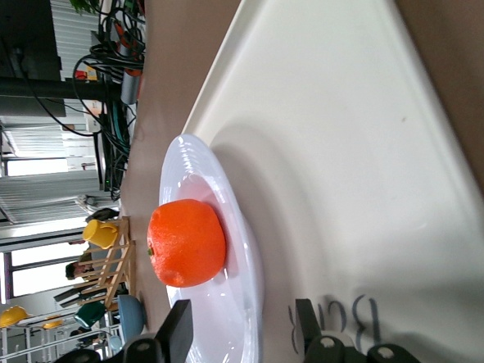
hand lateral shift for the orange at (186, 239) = Left by 0.05 m.
